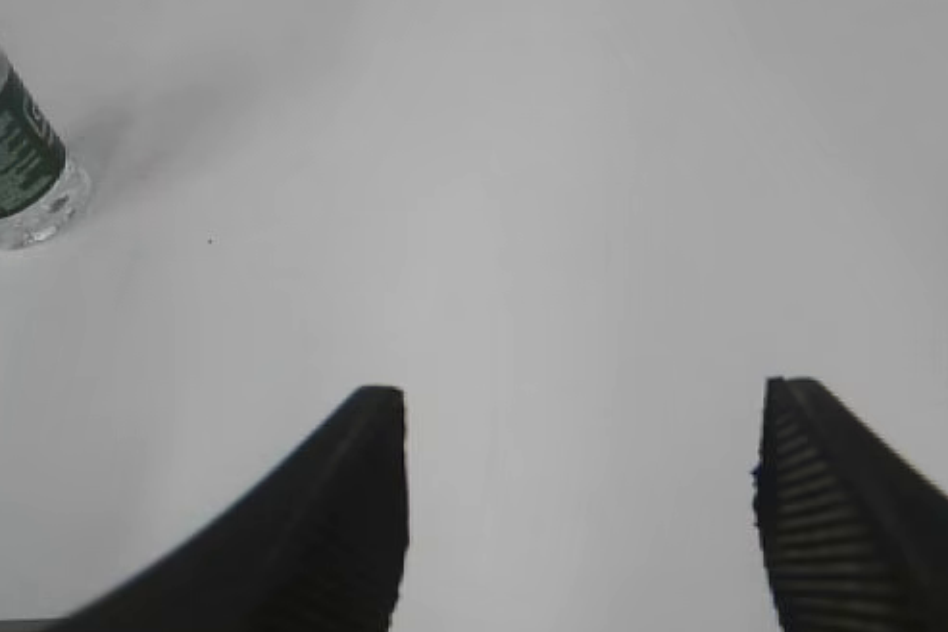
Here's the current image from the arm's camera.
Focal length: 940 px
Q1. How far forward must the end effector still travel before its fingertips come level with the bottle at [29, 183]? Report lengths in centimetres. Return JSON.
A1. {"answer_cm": 29.1}

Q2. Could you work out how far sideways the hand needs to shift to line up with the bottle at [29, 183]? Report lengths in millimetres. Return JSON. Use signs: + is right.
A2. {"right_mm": -234}

